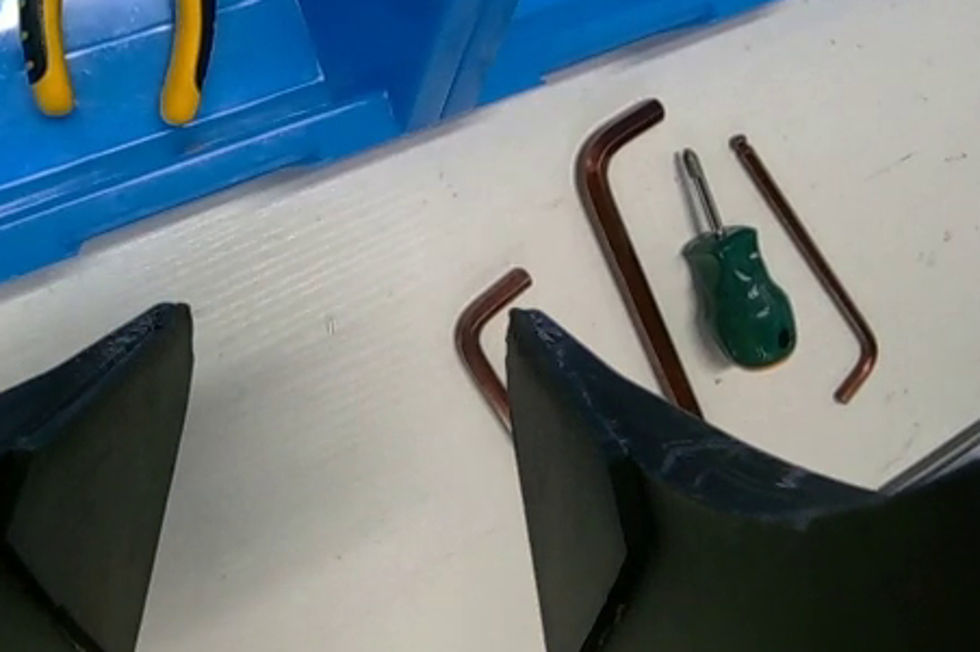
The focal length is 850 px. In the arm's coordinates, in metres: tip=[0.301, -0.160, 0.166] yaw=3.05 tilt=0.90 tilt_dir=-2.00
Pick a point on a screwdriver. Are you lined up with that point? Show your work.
Screwdriver: pixel (746, 310)
Going straight down, the gripper lands at: (188, 257)
Offset right in the picture ≈ 0.223 m
Offset up in the picture ≈ -0.027 m
Picture right, in the arm's axes = (cos(yaw), sin(yaw)) = (cos(3.05), sin(3.05)) = (-0.996, 0.091)
Picture up, in the arm's axes = (-sin(yaw), cos(yaw)) = (-0.091, -0.996)
Move = offset right · picture right + offset up · picture up = 0.223 · (-0.996, 0.091) + (-0.027) · (-0.091, -0.996) = (-0.220, 0.047) m
New position = tip + move = (0.301, -0.160) + (-0.220, 0.047) = (0.081, -0.113) m
Distance to move = √((-0.220)² + 0.047²) = 0.225 m
Lined up (within 0.02 m)? 0.225 ≥ 0.02, so no
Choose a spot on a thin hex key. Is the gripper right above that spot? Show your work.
Thin hex key: pixel (514, 282)
Going straight down, the gripper lands at: (188, 257)
Offset right in the picture ≈ 0.126 m
Offset up in the picture ≈ -0.013 m
Picture right, in the arm's axes = (cos(yaw), sin(yaw)) = (cos(3.05), sin(3.05)) = (-0.996, 0.091)
Picture up, in the arm's axes = (-sin(yaw), cos(yaw)) = (-0.091, -0.996)
Move = offset right · picture right + offset up · picture up = 0.126 · (-0.996, 0.091) + (-0.013) · (-0.091, -0.996) = (-0.124, 0.024) m
New position = tip + move = (0.301, -0.160) + (-0.124, 0.024) = (0.177, -0.136) m
Distance to move = √((-0.124)² + 0.024²) = 0.126 m
Lined up (within 0.02 m)? 0.126 ≥ 0.02, so no
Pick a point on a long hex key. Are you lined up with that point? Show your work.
Long hex key: pixel (592, 167)
Going straight down, the gripper lands at: (188, 257)
Offset right in the picture ≈ 0.159 m
Offset up in the picture ≈ 0.033 m
Picture right, in the arm's axes = (cos(yaw), sin(yaw)) = (cos(3.05), sin(3.05)) = (-0.996, 0.091)
Picture up, in the arm's axes = (-sin(yaw), cos(yaw)) = (-0.091, -0.996)
Move = offset right · picture right + offset up · picture up = 0.159 · (-0.996, 0.091) + 0.033 · (-0.091, -0.996) = (-0.161, -0.018) m
New position = tip + move = (0.301, -0.160) + (-0.161, -0.018) = (0.140, -0.178) m
Distance to move = √((-0.161)² + (-0.018)²) = 0.162 m
Lined up (within 0.02 m)? 0.162 ≥ 0.02, so no
